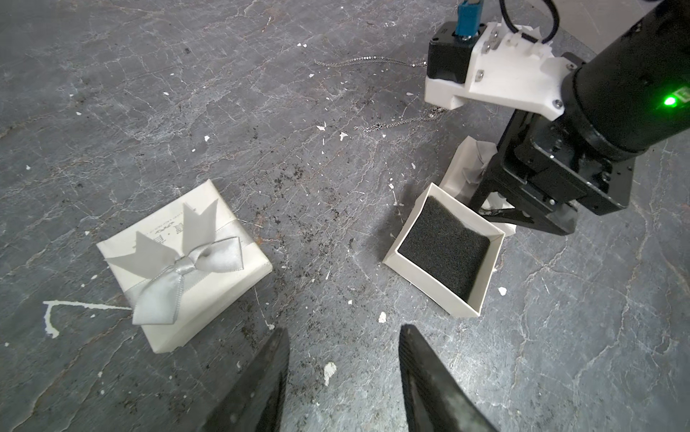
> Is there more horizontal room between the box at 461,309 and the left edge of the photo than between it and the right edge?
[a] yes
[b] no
[a] yes
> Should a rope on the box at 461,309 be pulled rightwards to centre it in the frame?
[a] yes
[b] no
[b] no
